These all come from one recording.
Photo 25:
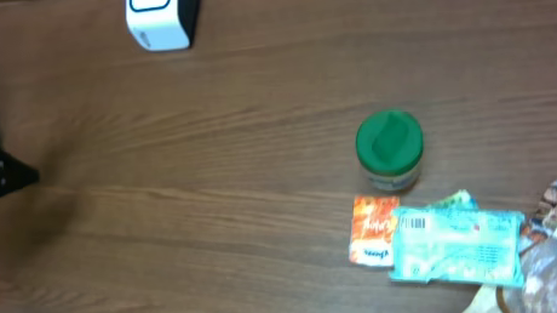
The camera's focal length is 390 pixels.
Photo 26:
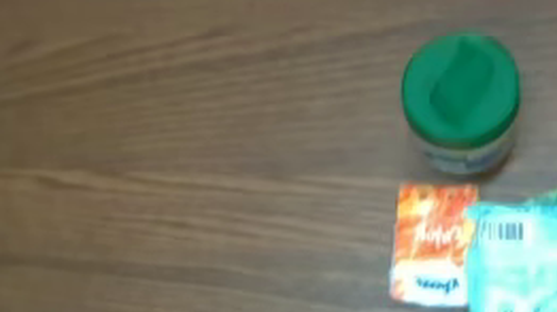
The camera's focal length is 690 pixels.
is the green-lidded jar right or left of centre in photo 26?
right

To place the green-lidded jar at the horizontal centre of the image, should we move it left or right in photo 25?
left

